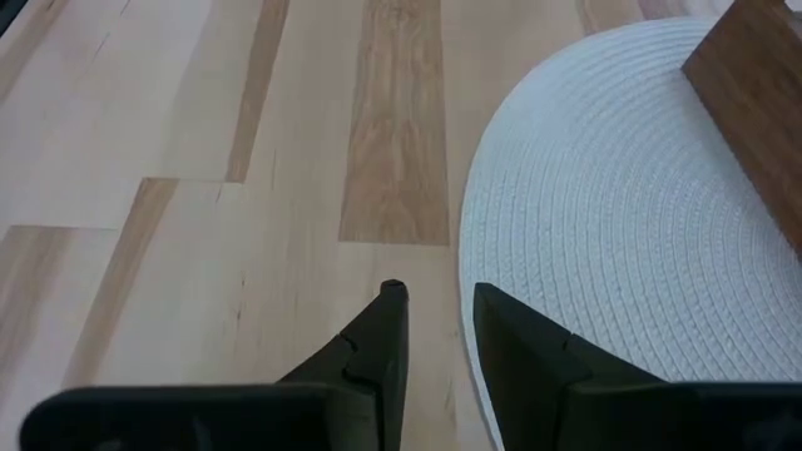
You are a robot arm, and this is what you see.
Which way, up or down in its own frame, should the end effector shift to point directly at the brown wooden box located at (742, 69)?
Move the gripper up.

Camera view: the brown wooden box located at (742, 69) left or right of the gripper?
The answer is right.

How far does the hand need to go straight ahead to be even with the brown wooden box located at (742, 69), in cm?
11.3cm.

